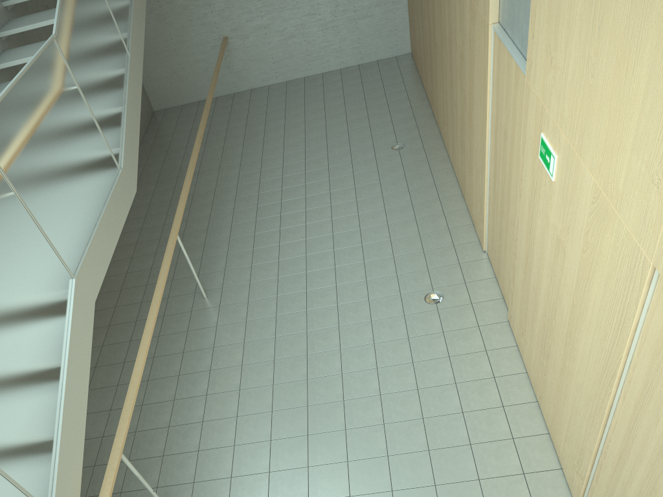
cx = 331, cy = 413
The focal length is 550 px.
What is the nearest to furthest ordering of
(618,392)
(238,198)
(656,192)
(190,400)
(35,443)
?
1. (656,192)
2. (618,392)
3. (35,443)
4. (190,400)
5. (238,198)

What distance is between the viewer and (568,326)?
338 cm

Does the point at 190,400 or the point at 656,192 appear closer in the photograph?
the point at 656,192

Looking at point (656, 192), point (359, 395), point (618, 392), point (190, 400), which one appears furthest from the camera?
point (190, 400)

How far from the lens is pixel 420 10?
7610 millimetres

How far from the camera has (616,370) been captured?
2.75m

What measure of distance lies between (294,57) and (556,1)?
7975 millimetres

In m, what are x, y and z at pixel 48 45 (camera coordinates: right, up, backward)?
(-2.00, 2.60, -3.88)

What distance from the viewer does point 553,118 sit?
309cm

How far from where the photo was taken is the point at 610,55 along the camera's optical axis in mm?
2317

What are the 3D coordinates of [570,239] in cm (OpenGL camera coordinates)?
(135, 98, -311)

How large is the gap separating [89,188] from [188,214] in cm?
337

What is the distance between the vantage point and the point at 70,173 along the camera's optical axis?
3.94 metres

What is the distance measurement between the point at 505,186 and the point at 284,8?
268 inches

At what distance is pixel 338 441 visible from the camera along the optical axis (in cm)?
453

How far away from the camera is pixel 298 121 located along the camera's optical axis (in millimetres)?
8570

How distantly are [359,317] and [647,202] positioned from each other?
3.40m

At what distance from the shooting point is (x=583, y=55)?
2.58 metres

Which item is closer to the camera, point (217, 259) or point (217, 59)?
point (217, 259)

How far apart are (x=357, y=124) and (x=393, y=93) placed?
1.02 meters

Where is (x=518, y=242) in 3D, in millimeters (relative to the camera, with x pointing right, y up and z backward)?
(1445, 1312, -4240)

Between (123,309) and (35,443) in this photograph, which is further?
(123,309)

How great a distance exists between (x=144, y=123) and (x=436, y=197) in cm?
590
